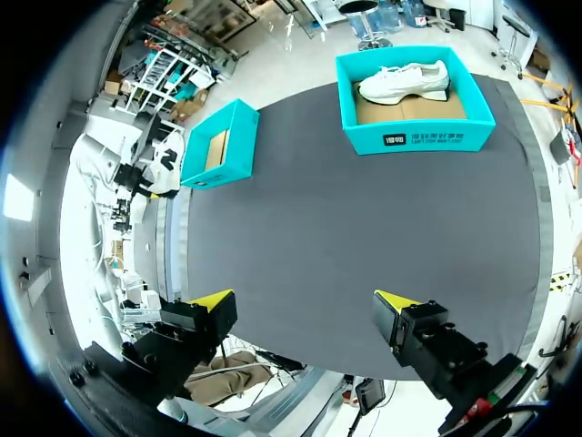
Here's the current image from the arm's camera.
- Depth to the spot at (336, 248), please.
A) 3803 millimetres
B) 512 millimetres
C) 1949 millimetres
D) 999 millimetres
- B
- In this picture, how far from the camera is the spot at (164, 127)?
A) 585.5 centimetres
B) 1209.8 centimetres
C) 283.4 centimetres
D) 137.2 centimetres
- C
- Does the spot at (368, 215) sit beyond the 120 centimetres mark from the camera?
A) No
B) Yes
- A
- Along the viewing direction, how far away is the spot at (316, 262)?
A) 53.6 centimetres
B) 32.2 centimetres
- A
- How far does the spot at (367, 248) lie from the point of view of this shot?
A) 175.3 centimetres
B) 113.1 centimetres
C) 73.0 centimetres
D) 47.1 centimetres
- D
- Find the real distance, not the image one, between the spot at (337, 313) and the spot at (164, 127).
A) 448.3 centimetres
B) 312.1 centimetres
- A
